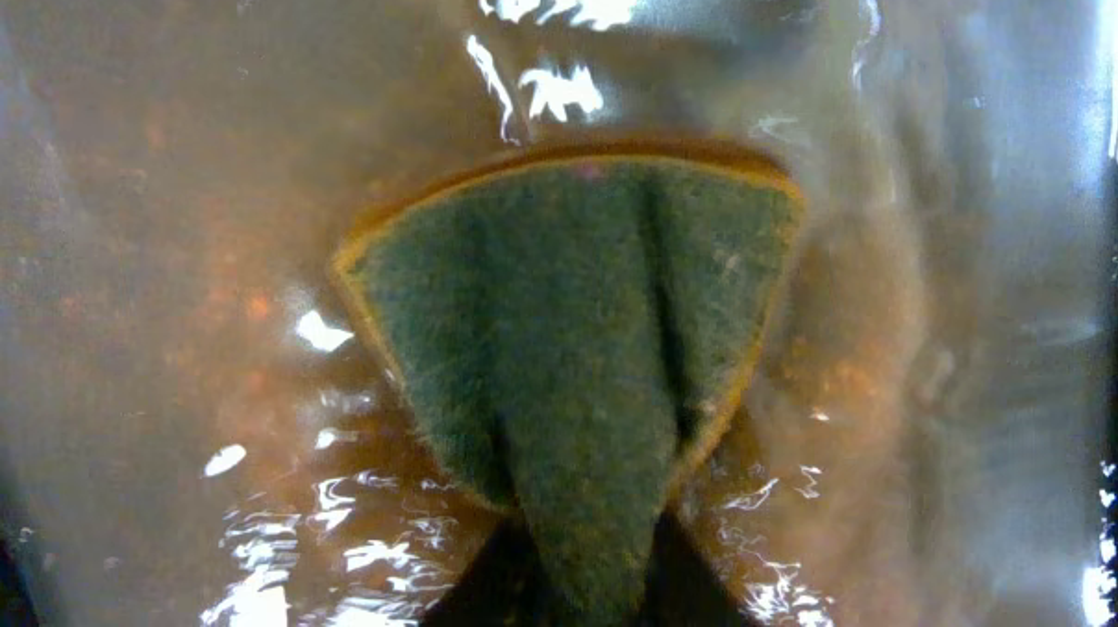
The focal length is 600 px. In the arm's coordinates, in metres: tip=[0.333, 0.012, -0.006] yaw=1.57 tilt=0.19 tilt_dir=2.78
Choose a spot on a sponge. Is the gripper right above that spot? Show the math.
Sponge: at (576, 322)
Spot straight below the gripper: (585, 512)
Offset right in the picture ~ -0.001 m
Offset up in the picture ~ 0.034 m
Picture right, in the arm's axes = (cos(yaw), sin(yaw)) = (cos(1.57), sin(1.57)) = (0.001, 1.000)
Picture up, in the arm's axes = (-sin(yaw), cos(yaw)) = (-1.000, 0.001)
Move = offset right * picture right + offset up * picture up = -0.001 * (0.001, 1.000) + 0.034 * (-1.000, 0.001) = (-0.034, -0.001) m
Goal = tip + move = (0.333, 0.012) + (-0.034, -0.001) = (0.299, 0.011) m
Distance to move = sqrt((-0.034)**2 + (-0.001)**2) = 0.034 m
Lined up (within 0.02 m)? 0.034 >= 0.02, so no
